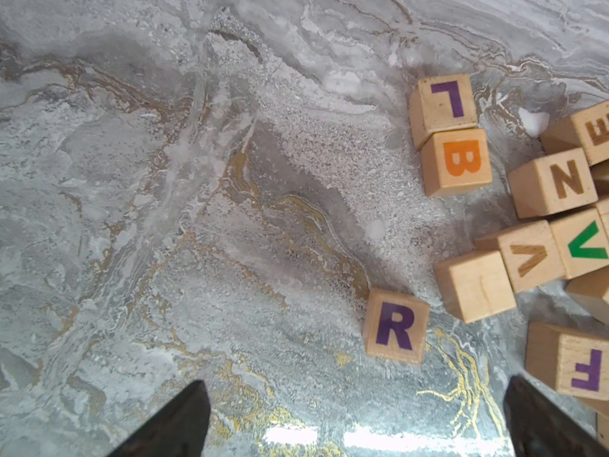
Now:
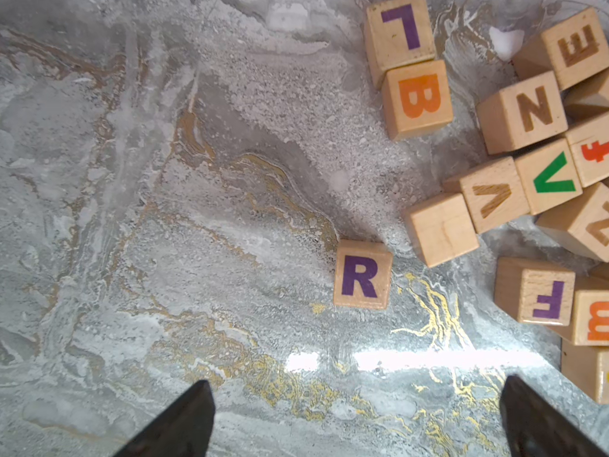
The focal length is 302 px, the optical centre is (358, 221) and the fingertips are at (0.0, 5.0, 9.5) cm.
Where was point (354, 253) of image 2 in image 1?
[391, 300]
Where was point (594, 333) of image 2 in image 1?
out of view
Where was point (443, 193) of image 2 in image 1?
[477, 250]
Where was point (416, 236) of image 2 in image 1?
[452, 290]
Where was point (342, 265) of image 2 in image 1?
[379, 312]
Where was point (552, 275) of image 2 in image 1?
[589, 342]
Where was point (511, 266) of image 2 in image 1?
[544, 331]
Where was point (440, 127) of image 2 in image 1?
[475, 189]
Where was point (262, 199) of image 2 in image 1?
[299, 239]
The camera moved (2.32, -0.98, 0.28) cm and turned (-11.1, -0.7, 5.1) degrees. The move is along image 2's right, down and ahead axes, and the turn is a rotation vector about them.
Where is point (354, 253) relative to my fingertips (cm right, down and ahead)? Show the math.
Same point in image 1: (391, 300)
Lens distortion: small
With the camera's turn undone = (391, 300) rotated by (11.1, 0.7, -5.1) degrees = (398, 237)
Parallax in x = 398 − 354 = 44 px
Pixels from centre = 398 − 358 = 40 px
Depth = (focal length × move right − pixels from centre × move ahead) ÷ parallax = (302 × 2.32 − 40 × 0.28) ÷ 44 = (700.64 − 11.2) ÷ 44 = 689.44 ÷ 44 = 15.7 cm
Right of the camera ≈ -0.2 cm
Down from the camera ≈ 1.5 cm
Offset = (right, down, depth) − fingertips = (-0.2, 1.5, 15.7) − (0.0, 5.0, 9.5) = (-0.2, -3.5, 6.2) cm
If I closed now, would that point be between the fingertips? no
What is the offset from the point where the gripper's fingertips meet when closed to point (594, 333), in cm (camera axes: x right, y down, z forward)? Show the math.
Same point in image 1: out of view, so can't triangulate
Depth ≈ 16.5 cm
Right of the camera ≈ 12.9 cm
Down from the camera ≈ 5.7 cm
Offset = (right, down, depth) − fingertips = (12.9, 5.7, 16.5) − (0.0, 5.0, 9.5) = (12.9, 0.7, 7.0) cm
If I closed now, would that point be between the fingertips? no
